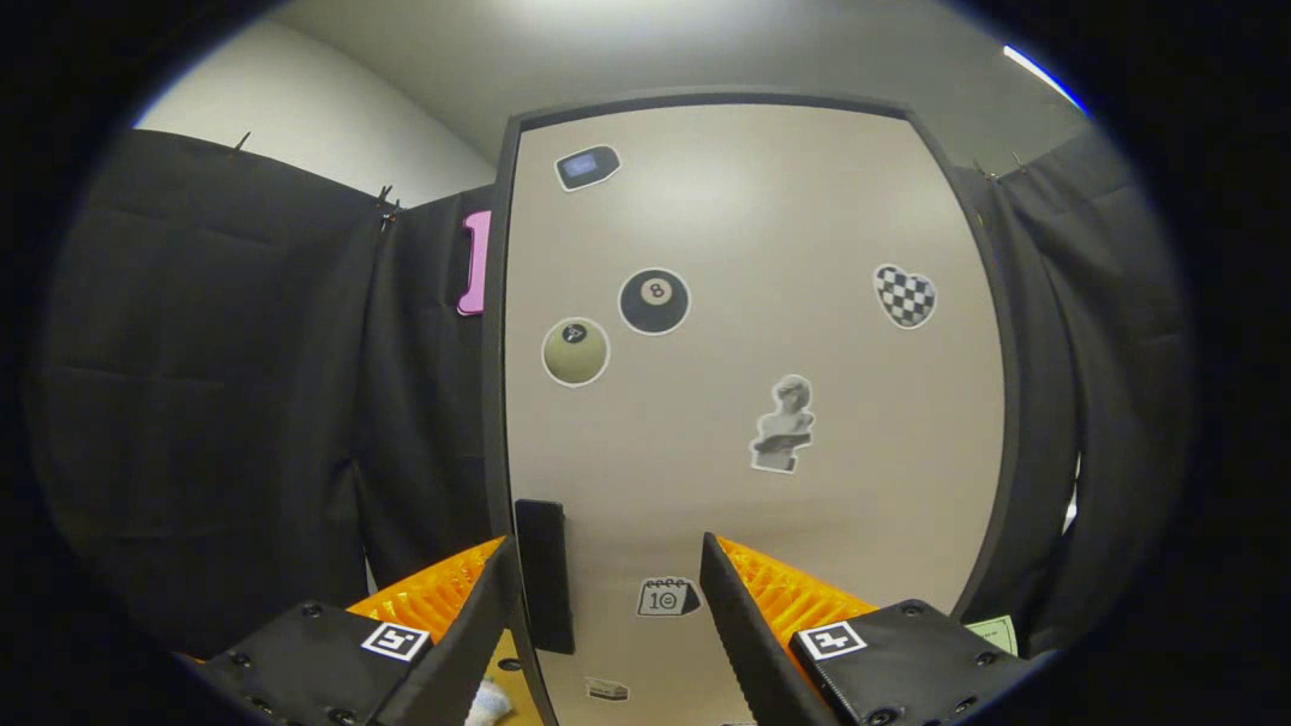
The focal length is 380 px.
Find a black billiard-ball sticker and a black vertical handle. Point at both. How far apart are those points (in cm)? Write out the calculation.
Black billiard-ball sticker: at (653, 297), depth ≈ 21.7 cm
Black vertical handle: at (536, 515), depth ≈ 20.9 cm
Offset across the image ≈ 15.9 cm
Depth offset = 21.7 - 20.9 = 0.8 cm
Straight-line distance = √(offset across the image² + depth offset²) = √(15.9² + 0.8²) = 15.9 cm
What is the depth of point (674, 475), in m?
0.211
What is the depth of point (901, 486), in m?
0.181
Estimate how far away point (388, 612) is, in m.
0.077
